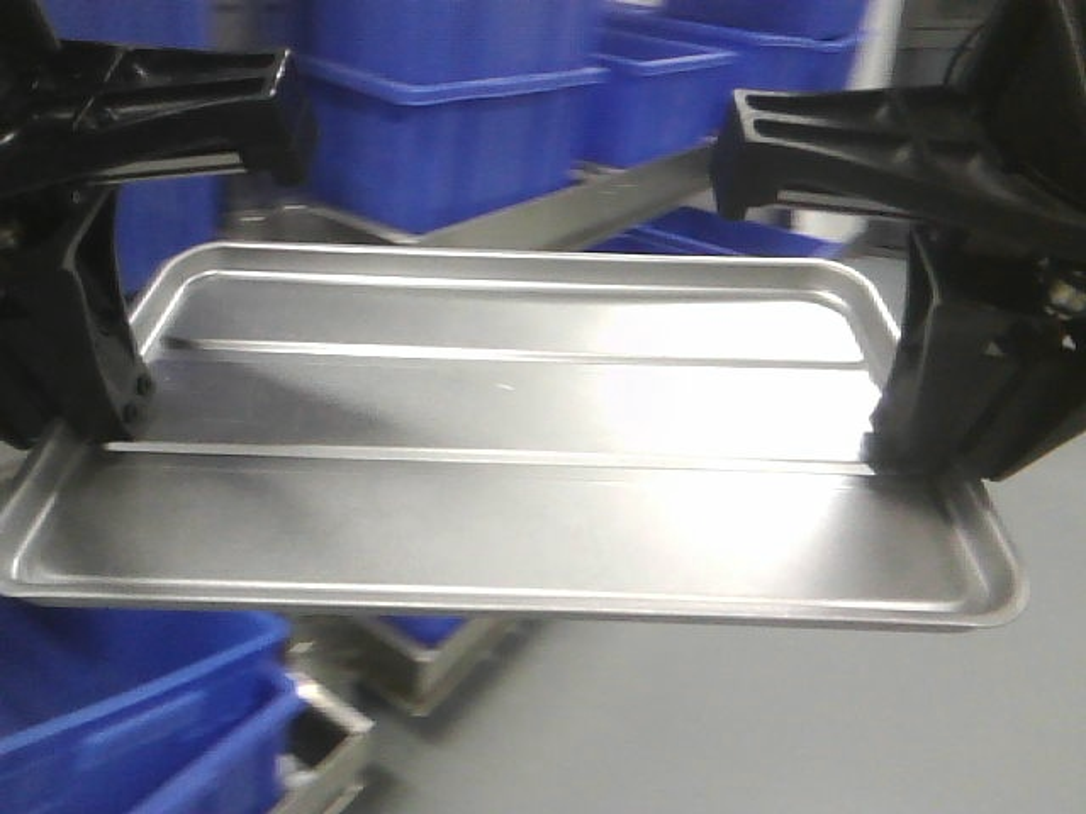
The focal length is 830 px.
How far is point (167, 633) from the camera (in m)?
0.962
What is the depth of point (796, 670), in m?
1.343
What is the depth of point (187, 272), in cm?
28.0
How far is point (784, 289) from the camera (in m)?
0.292
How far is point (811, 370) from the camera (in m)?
0.259
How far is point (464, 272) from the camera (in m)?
0.290
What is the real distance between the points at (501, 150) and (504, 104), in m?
0.050
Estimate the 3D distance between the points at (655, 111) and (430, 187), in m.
0.464
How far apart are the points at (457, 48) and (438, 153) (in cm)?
10.5
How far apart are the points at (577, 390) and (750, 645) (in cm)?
127.0
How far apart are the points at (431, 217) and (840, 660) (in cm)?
98.4
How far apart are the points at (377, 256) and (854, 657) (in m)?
1.311
